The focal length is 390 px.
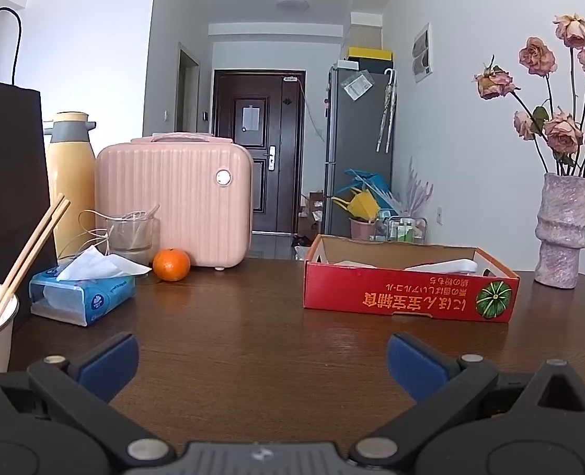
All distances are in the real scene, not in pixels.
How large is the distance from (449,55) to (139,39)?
2.22m

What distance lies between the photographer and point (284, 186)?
4.99 m

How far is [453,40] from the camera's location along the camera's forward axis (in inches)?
70.04

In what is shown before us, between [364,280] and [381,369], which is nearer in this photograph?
[381,369]

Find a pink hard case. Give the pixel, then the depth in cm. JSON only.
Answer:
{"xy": [174, 199], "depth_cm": 68.3}

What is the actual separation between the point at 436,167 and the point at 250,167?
1749 mm

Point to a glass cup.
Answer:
(133, 233)

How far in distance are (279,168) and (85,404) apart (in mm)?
4966

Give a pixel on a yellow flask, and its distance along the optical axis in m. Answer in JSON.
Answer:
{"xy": [72, 173], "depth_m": 0.685}

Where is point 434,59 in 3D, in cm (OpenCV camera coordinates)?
(87.9, -107.9, 210.1)

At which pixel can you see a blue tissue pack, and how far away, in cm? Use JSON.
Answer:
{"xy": [83, 293], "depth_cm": 42.4}

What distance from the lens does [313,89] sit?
4.74 meters

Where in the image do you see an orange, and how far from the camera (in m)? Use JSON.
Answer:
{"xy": [171, 264], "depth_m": 0.628}

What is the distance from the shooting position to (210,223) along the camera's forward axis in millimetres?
696

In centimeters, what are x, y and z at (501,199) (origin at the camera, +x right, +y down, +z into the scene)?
(83.0, -15.0, 139.1)

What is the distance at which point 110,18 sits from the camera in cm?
253.2

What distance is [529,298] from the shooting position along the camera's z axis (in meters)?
0.64

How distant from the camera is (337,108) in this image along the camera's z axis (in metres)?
3.15

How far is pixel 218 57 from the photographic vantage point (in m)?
4.64

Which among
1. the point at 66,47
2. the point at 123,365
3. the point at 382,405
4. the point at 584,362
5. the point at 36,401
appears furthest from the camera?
the point at 66,47

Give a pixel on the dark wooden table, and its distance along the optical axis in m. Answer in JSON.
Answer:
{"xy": [255, 340], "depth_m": 0.450}

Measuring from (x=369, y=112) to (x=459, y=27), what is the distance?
1.48 m

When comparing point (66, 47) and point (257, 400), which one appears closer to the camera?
point (257, 400)
